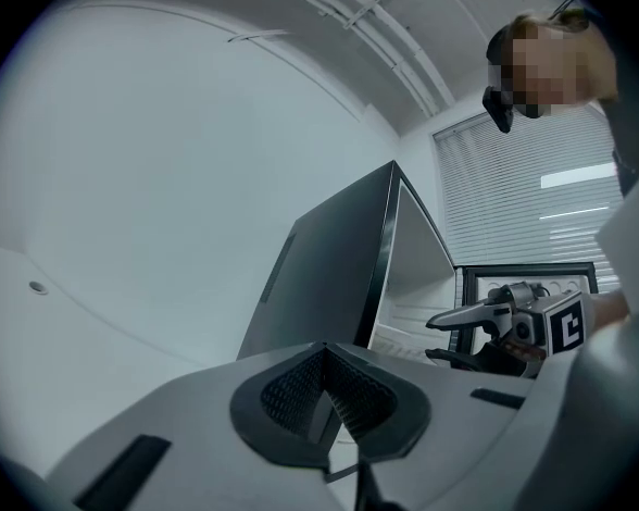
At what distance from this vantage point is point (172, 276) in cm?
31.5

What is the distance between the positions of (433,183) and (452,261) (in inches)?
22.79

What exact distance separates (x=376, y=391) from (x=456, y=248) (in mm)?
708

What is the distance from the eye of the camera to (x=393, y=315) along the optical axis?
499 millimetres

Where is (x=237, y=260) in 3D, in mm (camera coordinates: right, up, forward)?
(-218, -12, 411)

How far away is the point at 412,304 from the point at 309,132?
2.602 feet

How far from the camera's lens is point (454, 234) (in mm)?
565

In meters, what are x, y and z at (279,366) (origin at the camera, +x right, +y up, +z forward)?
(-0.019, -0.054, 0.069)

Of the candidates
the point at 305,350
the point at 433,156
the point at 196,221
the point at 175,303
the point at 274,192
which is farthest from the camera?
the point at 433,156

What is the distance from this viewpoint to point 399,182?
23.1cm

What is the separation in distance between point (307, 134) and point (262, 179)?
1.105 ft

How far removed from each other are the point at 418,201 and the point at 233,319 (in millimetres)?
498

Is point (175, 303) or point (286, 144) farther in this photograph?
point (286, 144)

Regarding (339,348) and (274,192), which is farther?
(274,192)

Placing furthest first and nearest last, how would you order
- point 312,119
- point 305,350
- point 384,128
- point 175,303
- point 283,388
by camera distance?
point 384,128 > point 312,119 > point 175,303 > point 305,350 > point 283,388

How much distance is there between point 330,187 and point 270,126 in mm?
337

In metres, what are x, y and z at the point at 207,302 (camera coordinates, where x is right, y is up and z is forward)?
(-0.279, -0.115, 0.352)

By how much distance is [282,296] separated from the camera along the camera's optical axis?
0.313 m

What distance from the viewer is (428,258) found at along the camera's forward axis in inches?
15.02

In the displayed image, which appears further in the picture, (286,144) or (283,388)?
(286,144)

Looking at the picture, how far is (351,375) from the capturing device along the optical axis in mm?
73

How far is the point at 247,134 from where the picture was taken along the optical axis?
46.8cm

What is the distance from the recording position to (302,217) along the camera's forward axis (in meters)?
0.463
